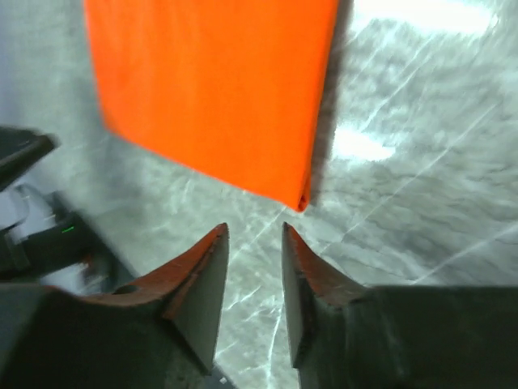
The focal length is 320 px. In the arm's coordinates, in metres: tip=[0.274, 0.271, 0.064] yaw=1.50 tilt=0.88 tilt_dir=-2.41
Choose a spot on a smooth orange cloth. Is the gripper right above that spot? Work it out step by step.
Smooth orange cloth: pixel (209, 83)
Where the gripper would land: (310, 206)
Offset right in the picture ≈ -0.078 m
Offset up in the picture ≈ 0.069 m
Picture right, in the arm's axes = (cos(yaw), sin(yaw)) = (cos(1.50), sin(1.50)) = (0.071, 0.997)
Picture up, in the arm's axes = (-sin(yaw), cos(yaw)) = (-0.997, 0.071)
Move = offset right · picture right + offset up · picture up = -0.078 · (0.071, 0.997) + 0.069 · (-0.997, 0.071) = (-0.074, -0.073) m
Goal = tip + move = (0.274, 0.271) + (-0.074, -0.073) = (0.200, 0.198) m
Length of the move = √((-0.074)² + (-0.073)²) = 0.104 m
Lined up (within 0.02 m)? 0.104 ≥ 0.02, so no
